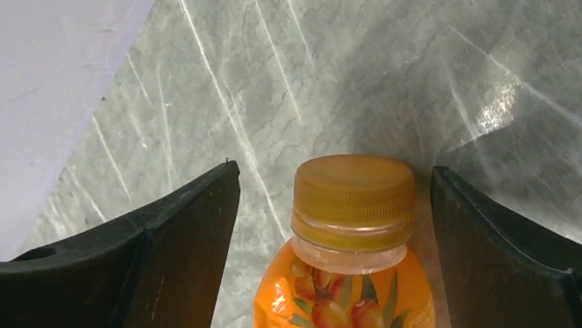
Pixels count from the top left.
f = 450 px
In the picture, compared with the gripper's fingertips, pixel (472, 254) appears lower.
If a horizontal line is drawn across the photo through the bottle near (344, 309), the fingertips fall above it.
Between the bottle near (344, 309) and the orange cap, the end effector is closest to the orange cap.
